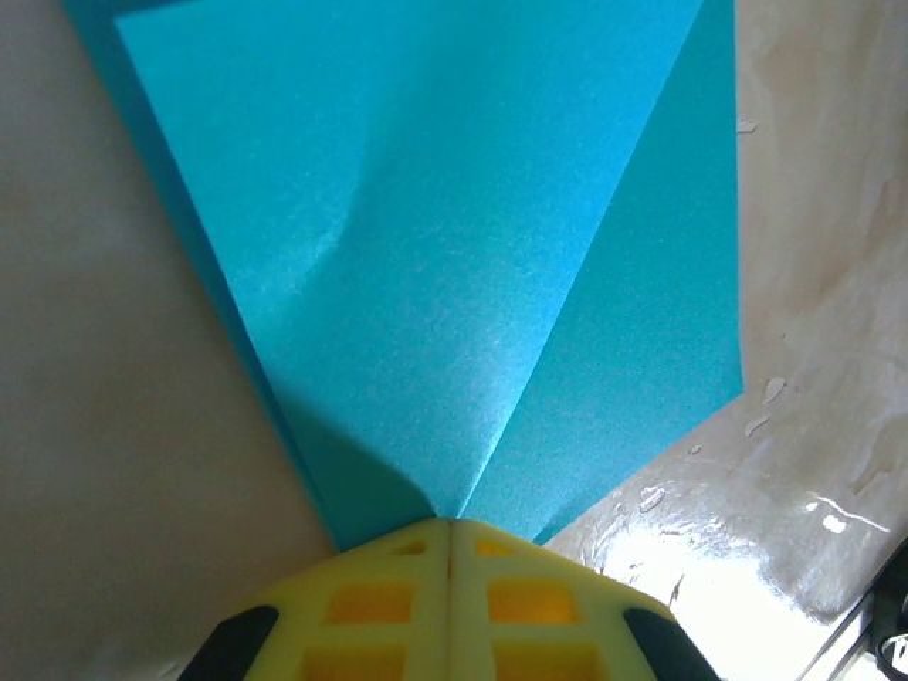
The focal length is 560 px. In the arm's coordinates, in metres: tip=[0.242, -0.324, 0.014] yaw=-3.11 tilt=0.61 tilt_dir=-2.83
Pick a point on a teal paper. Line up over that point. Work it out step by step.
Teal paper: at (456, 220)
Where the gripper would land: (449, 549)
Gap right in the picture ≈ -0.001 m
Gap up in the picture ≈ 0.054 m
Picture right, in the arm's axes = (cos(yaw), sin(yaw)) = (cos(-3.11), sin(-3.11)) = (-1.000, -0.032)
Picture up, in the arm's axes = (-sin(yaw), cos(yaw)) = (0.032, -1.000)
Move = gap right × picture right + gap up × picture up = -0.001 × (-1.000, -0.032) + 0.054 × (0.032, -1.000) = (0.003, -0.054) m
New position = tip + move = (0.242, -0.324) + (0.003, -0.054) = (0.245, -0.378) m
Distance to move = √(0.003² + (-0.054)²) = 0.054 m
Lined up to begin with (within 0.02 m)? 0.054 ≥ 0.02, so no
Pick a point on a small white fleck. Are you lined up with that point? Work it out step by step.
Small white fleck: at (776, 383)
Where the gripper would land: (449, 549)
Gap right in the picture ≈ 0.099 m
Gap up in the picture ≈ 0.010 m
Picture right, in the arm's axes = (cos(yaw), sin(yaw)) = (cos(-3.11), sin(-3.11)) = (-1.000, -0.032)
Picture up, in the arm's axes = (-sin(yaw), cos(yaw)) = (0.032, -1.000)
Move = gap right × picture right + gap up × picture up = 0.099 × (-1.000, -0.032) + 0.010 × (0.032, -1.000) = (-0.099, -0.013) m
New position = tip + move = (0.242, -0.324) + (-0.099, -0.013) = (0.143, -0.337) m
Distance to move = √((-0.099)² + (-0.013)²) = 0.100 m
Lined up (within 0.02 m)? 0.100 ≥ 0.02, so no
